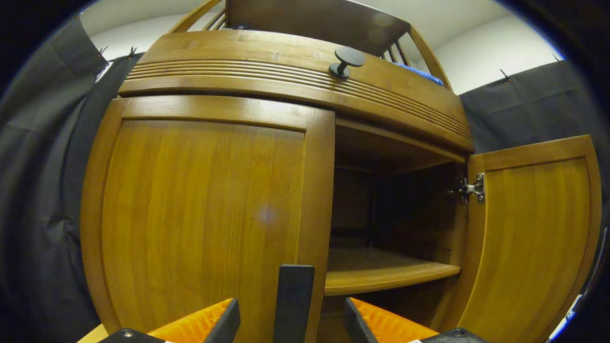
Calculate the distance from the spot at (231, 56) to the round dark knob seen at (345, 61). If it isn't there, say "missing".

Roughly 0.140 meters.

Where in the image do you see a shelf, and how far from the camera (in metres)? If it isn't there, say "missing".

(388, 270), 0.273 meters

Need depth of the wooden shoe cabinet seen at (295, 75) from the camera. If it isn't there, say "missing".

Roughly 0.237 meters.

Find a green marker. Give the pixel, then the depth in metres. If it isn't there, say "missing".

missing

